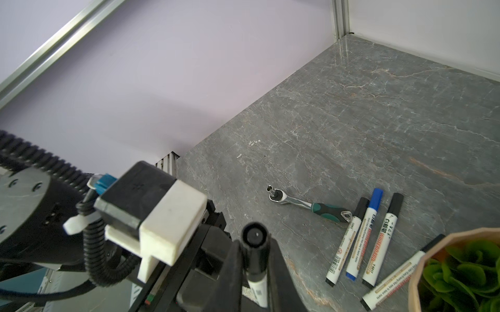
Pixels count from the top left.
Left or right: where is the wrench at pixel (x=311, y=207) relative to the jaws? Right.
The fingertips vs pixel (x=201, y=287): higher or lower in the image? Higher.
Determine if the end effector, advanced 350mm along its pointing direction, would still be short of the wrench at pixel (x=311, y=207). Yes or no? no
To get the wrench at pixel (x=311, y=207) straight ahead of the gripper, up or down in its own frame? Down.
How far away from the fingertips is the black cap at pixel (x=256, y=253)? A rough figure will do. approx 21mm
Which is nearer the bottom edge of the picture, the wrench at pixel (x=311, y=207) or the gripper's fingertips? The gripper's fingertips.
